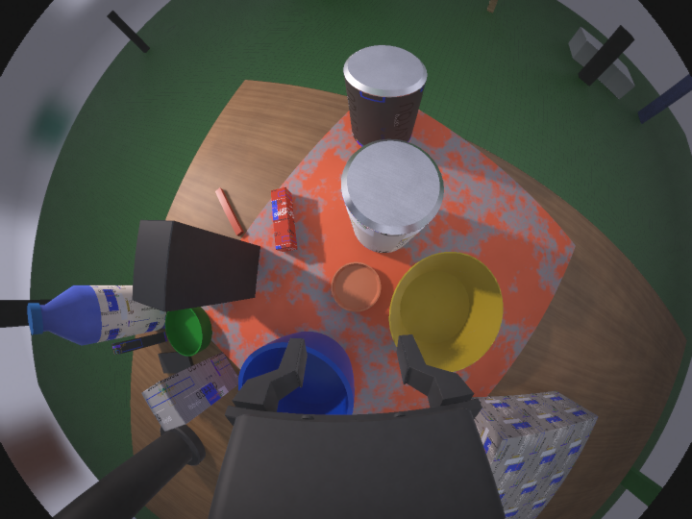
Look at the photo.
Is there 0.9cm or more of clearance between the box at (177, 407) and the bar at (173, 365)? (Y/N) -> Y
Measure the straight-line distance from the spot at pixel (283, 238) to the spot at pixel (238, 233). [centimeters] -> 6.8
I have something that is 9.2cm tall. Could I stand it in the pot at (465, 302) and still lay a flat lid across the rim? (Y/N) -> N
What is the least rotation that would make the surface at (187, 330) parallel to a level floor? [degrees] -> 0
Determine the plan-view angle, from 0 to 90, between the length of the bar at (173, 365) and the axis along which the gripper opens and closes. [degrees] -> 12
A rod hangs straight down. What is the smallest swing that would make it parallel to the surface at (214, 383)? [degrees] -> 0
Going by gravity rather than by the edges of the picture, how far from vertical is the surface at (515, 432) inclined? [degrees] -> 1
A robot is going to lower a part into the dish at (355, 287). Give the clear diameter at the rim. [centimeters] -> 4.9
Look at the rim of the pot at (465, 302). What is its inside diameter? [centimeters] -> 10.9
